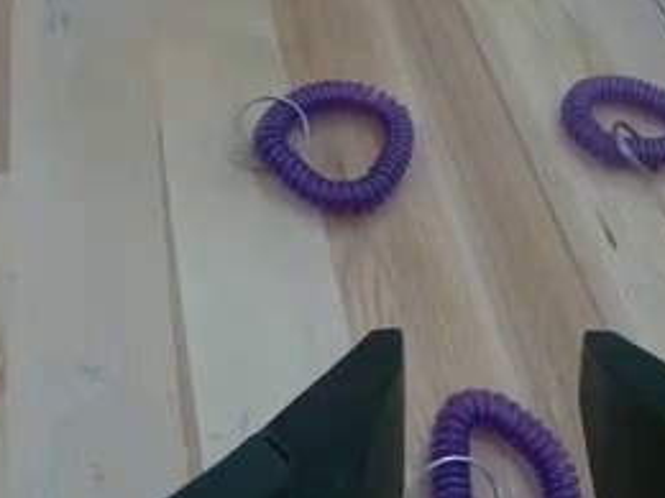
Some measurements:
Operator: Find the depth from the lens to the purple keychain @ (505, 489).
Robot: 20.8cm.
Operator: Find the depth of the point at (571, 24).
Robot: 32.3cm.
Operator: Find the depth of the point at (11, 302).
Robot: 22.0cm.
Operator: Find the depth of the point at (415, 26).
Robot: 30.7cm.
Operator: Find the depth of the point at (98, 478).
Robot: 19.7cm.
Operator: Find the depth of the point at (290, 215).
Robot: 24.8cm.
